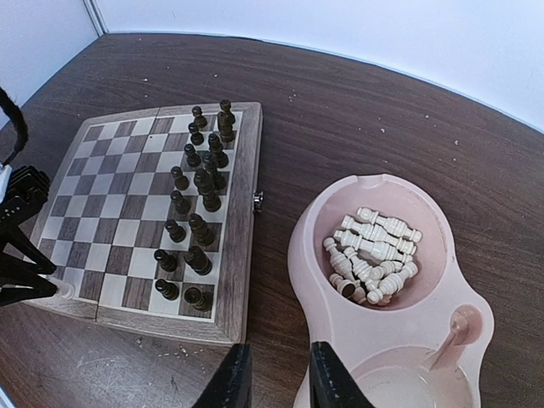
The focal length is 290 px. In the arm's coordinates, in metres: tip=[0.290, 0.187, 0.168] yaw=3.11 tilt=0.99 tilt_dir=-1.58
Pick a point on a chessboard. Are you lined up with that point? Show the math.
Chessboard: pixel (99, 229)
Where the gripper would land if lowered straight down: (290, 363)
Offset right in the picture: about -0.203 m
Offset up in the picture: about 0.123 m
Picture right, in the arm's axes = (cos(yaw), sin(yaw)) = (cos(3.11), sin(3.11)) = (-1.000, 0.032)
Picture up, in the arm's axes = (-sin(yaw), cos(yaw)) = (-0.032, -1.000)
Move = offset right * picture right + offset up * picture up = -0.203 * (-1.000, 0.032) + 0.123 * (-0.032, -1.000) = (0.199, -0.129) m
Goal = tip + move = (0.290, 0.187) + (0.199, -0.129) = (0.489, 0.058) m
Distance to move = sqrt(0.199^2 + (-0.129)^2) = 0.237 m
Lined up (within 0.02 m)? 0.237 >= 0.02, so no
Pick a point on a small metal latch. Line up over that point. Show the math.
Small metal latch: pixel (257, 195)
Where the gripper would land if lowered straight down: (290, 363)
Offset right in the picture: about -0.027 m
Offset up in the picture: about 0.164 m
Picture right, in the arm's axes = (cos(yaw), sin(yaw)) = (cos(3.11), sin(3.11)) = (-1.000, 0.032)
Picture up, in the arm's axes = (-sin(yaw), cos(yaw)) = (-0.032, -1.000)
Move = offset right * picture right + offset up * picture up = -0.027 * (-1.000, 0.032) + 0.164 * (-0.032, -1.000) = (0.022, -0.165) m
Goal = tip + move = (0.290, 0.187) + (0.022, -0.165) = (0.312, 0.022) m
Distance to move = sqrt(0.022^2 + (-0.165)^2) = 0.166 m
Lined up already (within 0.02 m)? 0.166 >= 0.02, so no
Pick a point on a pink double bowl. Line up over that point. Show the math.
Pink double bowl: pixel (412, 352)
Where the gripper would land if lowered straight down: (290, 363)
Offset right in the picture: about 0.096 m
Offset up in the picture: about -0.003 m
Picture right, in the arm's axes = (cos(yaw), sin(yaw)) = (cos(3.11), sin(3.11)) = (-1.000, 0.032)
Picture up, in the arm's axes = (-sin(yaw), cos(yaw)) = (-0.032, -1.000)
Move = offset right * picture right + offset up * picture up = 0.096 * (-1.000, 0.032) + (-0.003) * (-0.032, -1.000) = (-0.096, 0.006) m
Goal = tip + move = (0.290, 0.187) + (-0.096, 0.006) = (0.194, 0.193) m
Distance to move = sqrt((-0.096)^2 + 0.006^2) = 0.096 m
Lined up already (within 0.02 m)? 0.096 >= 0.02, so no
